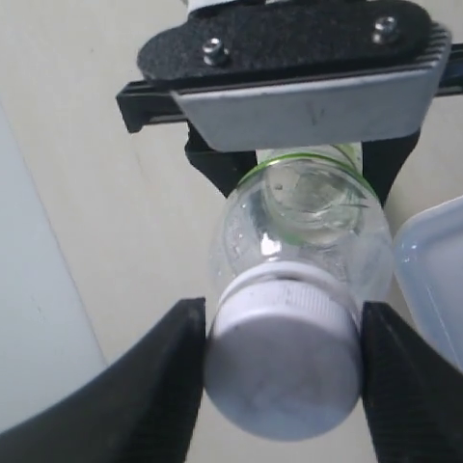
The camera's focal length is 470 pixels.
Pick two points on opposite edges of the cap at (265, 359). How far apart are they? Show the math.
Physical size ≈ 3.4 cm
Opposite edges: (205, 359), (360, 359)
Size in the image = 360 - 205 = 155 px
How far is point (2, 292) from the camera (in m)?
0.52
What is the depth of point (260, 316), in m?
0.10
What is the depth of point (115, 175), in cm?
44.7
